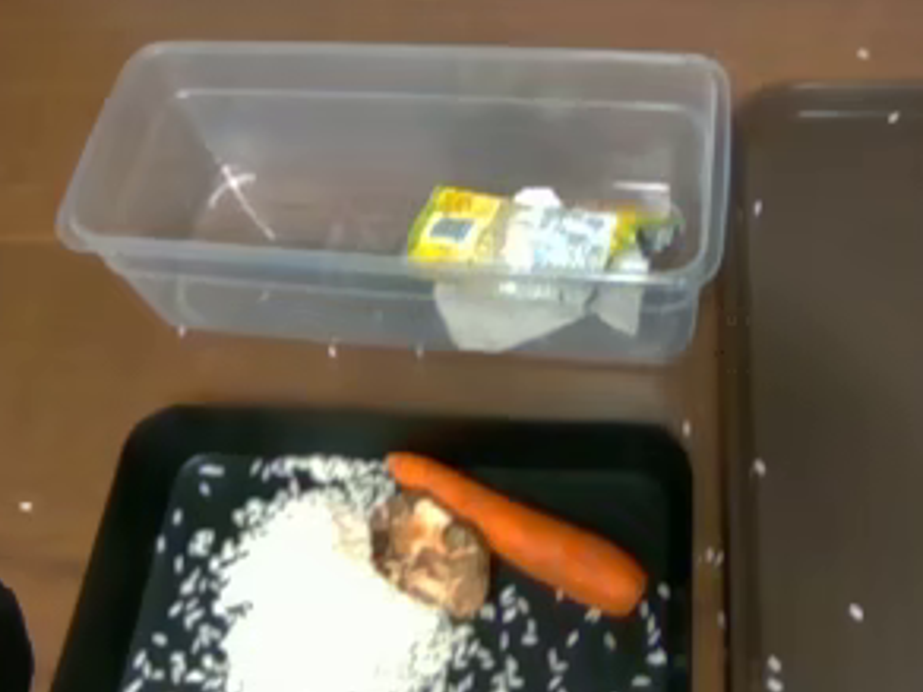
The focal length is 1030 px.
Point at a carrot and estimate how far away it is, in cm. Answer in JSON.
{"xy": [542, 545], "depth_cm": 45.6}
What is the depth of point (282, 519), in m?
0.499
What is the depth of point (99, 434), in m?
0.543
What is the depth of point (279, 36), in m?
0.689
